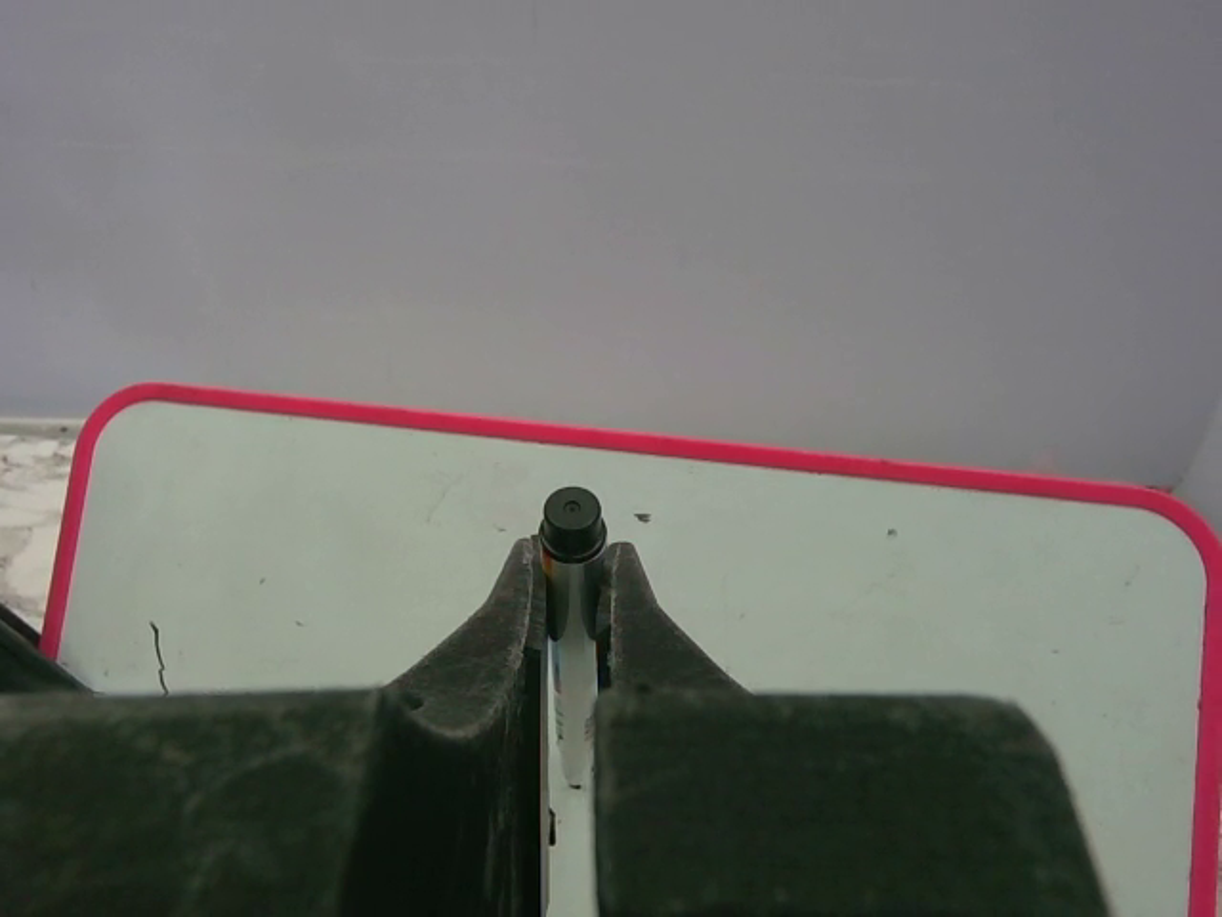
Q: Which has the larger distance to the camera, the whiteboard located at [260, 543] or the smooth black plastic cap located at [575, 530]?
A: The whiteboard
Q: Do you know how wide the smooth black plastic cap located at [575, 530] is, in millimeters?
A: 10 millimeters
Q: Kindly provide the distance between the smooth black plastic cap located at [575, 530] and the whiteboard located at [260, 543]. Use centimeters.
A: 15.1 centimeters
